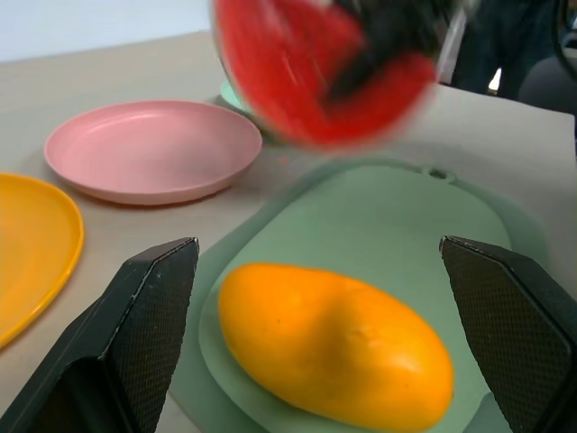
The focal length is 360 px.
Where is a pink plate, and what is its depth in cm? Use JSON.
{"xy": [152, 149], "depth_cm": 35.0}
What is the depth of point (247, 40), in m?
0.208
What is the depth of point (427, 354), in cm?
13.9
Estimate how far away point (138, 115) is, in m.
0.396
